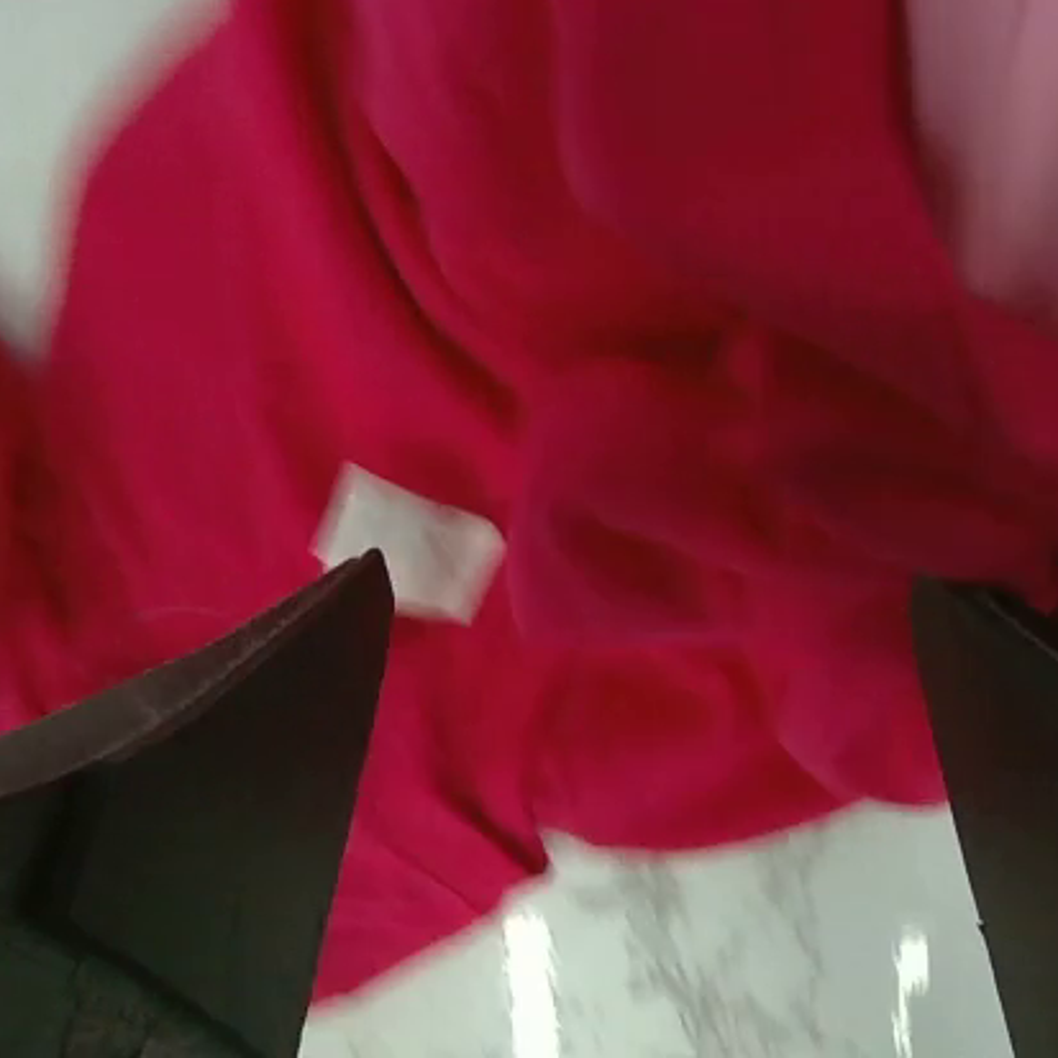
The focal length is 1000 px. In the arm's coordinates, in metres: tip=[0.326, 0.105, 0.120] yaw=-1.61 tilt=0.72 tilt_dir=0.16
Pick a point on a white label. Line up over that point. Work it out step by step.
White label: at (441, 552)
Spot straight below the gripper: (676, 539)
Error right in the picture ≈ -0.077 m
Error up in the picture ≈ -0.027 m
Picture right, in the arm's axes = (cos(yaw), sin(yaw)) = (cos(-1.61), sin(-1.61)) = (-0.039, -0.999)
Picture up, in the arm's axes = (-sin(yaw), cos(yaw)) = (0.999, -0.039)
Move = error right × picture right + error up × picture up = -0.077 × (-0.039, -0.999) + (-0.027) × (0.999, -0.039) = (-0.024, 0.078) m
New position = tip + move = (0.326, 0.105) + (-0.024, 0.078) = (0.302, 0.183) m
Distance to move = √((-0.024)² + 0.078²) = 0.082 m
Lined up to begin with (within 0.02 m)? 0.082 ≥ 0.02, so no
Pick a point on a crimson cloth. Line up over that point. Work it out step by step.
Crimson cloth: at (475, 277)
Spot straight below the gripper: (676, 539)
Error right in the picture ≈ -0.044 m
Error up in the picture ≈ 0.045 m
Picture right, in the arm's axes = (cos(yaw), sin(yaw)) = (cos(-1.61), sin(-1.61)) = (-0.039, -0.999)
Picture up, in the arm's axes = (-sin(yaw), cos(yaw)) = (0.999, -0.039)
Move = error right × picture right + error up × picture up = -0.044 × (-0.039, -0.999) + 0.045 × (0.999, -0.039) = (0.047, 0.042) m
New position = tip + move = (0.326, 0.105) + (0.047, 0.042) = (0.373, 0.147) m
Distance to move = √(0.047² + 0.042²) = 0.063 m
Lined up to begin with (within 0.02 m)? 0.063 ≥ 0.02, so no
